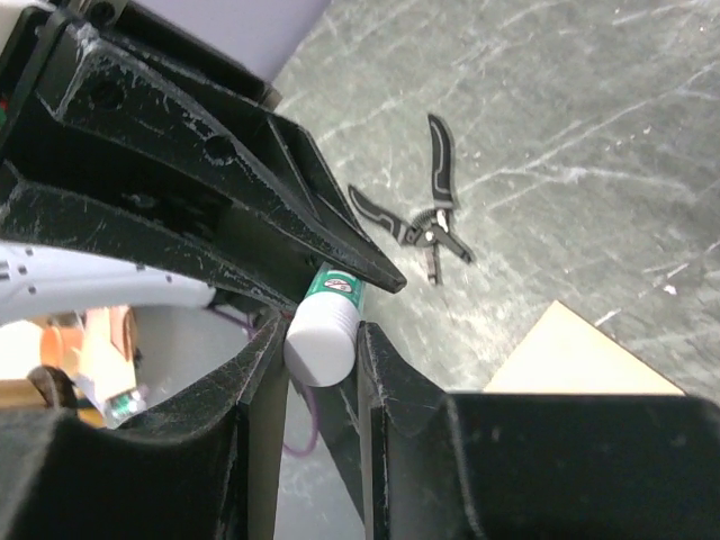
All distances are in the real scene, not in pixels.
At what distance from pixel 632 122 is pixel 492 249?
155mm

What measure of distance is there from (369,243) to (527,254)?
308 mm

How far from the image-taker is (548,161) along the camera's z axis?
17.44 inches

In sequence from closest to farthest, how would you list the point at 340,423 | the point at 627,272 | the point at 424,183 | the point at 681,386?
the point at 681,386 < the point at 627,272 < the point at 424,183 < the point at 340,423

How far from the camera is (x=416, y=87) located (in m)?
0.54

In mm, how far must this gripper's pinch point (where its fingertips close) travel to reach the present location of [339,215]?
44

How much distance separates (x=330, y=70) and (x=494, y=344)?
39.3cm

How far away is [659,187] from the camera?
1.277ft

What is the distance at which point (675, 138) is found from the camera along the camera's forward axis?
38.6cm

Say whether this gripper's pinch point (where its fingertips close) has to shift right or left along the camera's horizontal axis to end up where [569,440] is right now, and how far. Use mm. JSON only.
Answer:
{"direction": "right", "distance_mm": 24}

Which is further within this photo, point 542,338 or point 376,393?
point 542,338

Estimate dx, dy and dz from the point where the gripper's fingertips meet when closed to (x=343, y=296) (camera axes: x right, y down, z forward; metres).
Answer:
(0.005, -0.010, 0.002)

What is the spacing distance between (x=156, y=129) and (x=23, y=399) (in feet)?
5.07

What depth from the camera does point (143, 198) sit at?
0.15 m

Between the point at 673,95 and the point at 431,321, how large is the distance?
281 mm

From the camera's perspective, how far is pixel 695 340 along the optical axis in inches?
14.46

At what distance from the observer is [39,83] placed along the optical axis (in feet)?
0.38

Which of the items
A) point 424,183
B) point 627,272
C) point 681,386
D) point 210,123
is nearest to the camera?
point 210,123

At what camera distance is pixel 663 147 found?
39.0 cm

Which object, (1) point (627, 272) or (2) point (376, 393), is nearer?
(2) point (376, 393)

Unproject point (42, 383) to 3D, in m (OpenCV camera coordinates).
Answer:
(-0.931, 0.331, 1.390)

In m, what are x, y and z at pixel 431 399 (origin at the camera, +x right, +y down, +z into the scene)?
(0.012, 0.022, 0.084)

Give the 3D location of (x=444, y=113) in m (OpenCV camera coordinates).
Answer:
(0.088, -0.164, 0.510)

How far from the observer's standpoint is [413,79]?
1.762ft

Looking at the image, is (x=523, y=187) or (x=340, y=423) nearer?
(x=523, y=187)

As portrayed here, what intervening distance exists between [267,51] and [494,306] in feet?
1.53

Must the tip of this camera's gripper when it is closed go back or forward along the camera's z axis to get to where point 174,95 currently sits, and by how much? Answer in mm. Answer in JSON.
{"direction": "back", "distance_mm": 22}
